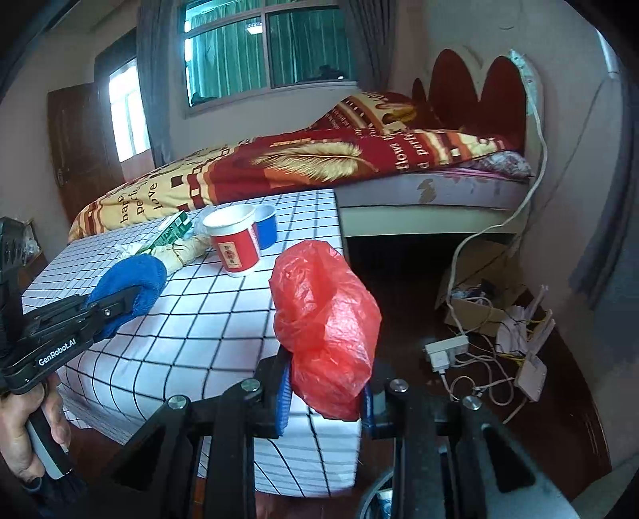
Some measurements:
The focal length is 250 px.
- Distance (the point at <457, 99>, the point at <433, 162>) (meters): 0.770
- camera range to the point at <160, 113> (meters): 1.484
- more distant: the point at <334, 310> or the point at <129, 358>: point at <129, 358>
